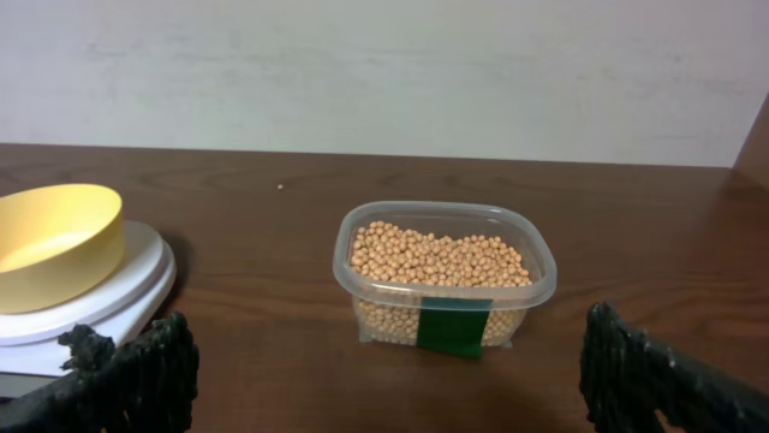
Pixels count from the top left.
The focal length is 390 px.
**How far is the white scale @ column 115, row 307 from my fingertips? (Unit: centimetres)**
27.7 centimetres.

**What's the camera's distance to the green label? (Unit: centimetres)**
27.8 centimetres.

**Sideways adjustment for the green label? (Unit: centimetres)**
4.8 centimetres right.

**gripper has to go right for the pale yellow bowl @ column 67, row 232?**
No.

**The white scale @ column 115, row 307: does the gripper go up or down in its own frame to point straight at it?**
Down.

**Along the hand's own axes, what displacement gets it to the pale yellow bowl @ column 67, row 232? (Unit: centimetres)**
26.9 centimetres left; 8.0 centimetres down; 22.0 centimetres forward.

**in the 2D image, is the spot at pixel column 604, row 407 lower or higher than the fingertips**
Lower.

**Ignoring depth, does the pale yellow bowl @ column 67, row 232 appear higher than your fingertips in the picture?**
Yes.

